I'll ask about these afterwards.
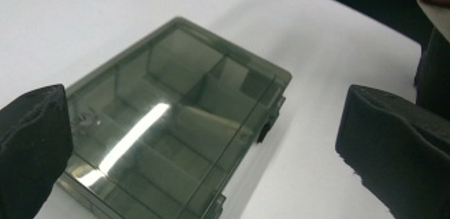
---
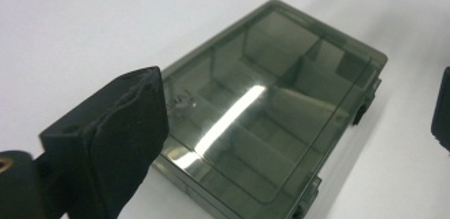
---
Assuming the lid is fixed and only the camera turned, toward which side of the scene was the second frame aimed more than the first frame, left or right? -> left
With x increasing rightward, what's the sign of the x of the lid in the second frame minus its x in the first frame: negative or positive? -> positive
